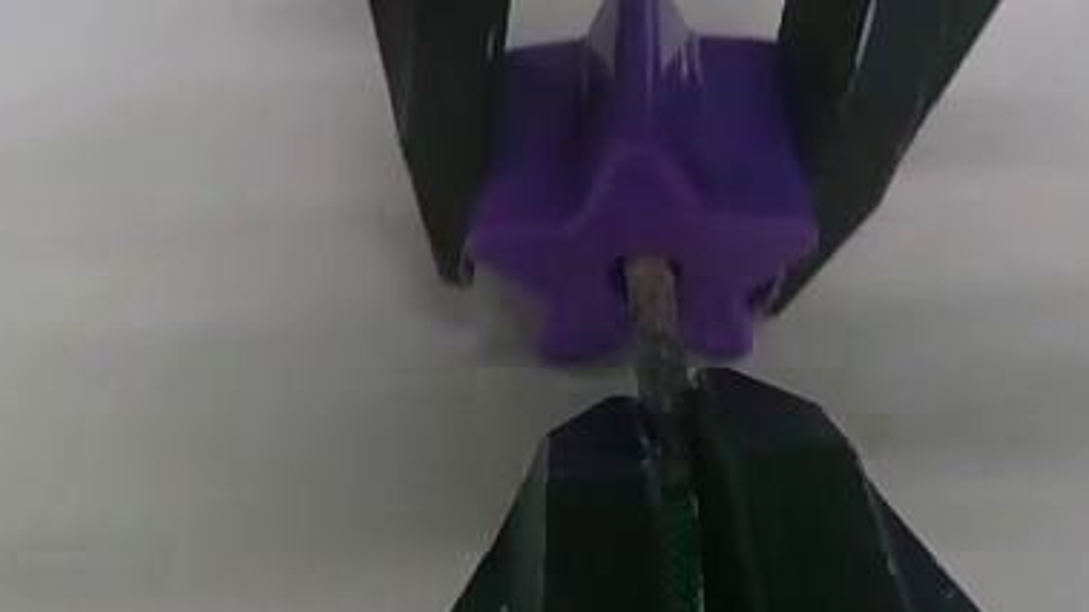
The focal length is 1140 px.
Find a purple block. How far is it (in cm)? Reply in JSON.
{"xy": [642, 133], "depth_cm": 9.9}
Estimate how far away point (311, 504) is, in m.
0.111
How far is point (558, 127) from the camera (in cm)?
11.4
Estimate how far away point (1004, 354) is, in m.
0.121
